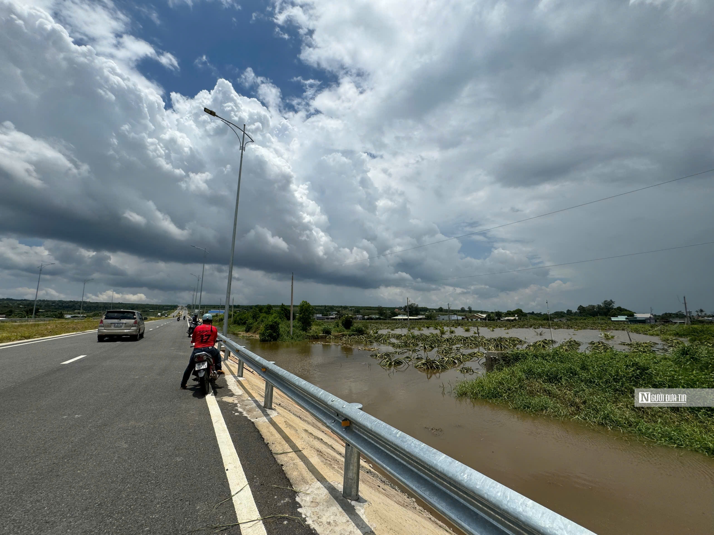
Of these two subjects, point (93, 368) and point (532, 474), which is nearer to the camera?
point (532, 474)

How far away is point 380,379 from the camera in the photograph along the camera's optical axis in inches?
691

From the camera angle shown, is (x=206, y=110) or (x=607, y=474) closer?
(x=607, y=474)

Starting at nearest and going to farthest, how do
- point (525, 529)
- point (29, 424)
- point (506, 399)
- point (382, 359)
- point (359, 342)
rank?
point (525, 529) → point (29, 424) → point (506, 399) → point (382, 359) → point (359, 342)

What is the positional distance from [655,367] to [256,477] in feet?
46.7

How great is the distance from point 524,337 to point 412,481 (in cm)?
4703

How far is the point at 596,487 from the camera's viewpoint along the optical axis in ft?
21.3

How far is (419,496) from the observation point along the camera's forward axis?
7.72 ft

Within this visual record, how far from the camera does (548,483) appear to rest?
664cm

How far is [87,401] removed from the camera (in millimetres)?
6078

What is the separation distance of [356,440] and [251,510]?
42.0 inches

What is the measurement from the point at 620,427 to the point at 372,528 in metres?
10.1

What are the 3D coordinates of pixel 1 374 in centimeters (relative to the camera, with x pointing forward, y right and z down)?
(801, -862, 259)

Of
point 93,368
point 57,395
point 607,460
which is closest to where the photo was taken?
point 57,395

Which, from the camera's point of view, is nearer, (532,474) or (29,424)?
(29,424)

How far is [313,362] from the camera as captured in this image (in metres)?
23.5

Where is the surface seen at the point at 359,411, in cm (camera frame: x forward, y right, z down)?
(321, 2, 140)

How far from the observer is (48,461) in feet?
12.2

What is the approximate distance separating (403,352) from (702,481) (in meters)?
22.5

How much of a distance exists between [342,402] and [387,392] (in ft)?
39.0

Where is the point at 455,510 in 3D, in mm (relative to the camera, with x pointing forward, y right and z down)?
(2100, 627, 1546)

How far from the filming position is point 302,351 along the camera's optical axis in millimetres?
30094

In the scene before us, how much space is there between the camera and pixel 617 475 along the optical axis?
22.7 ft
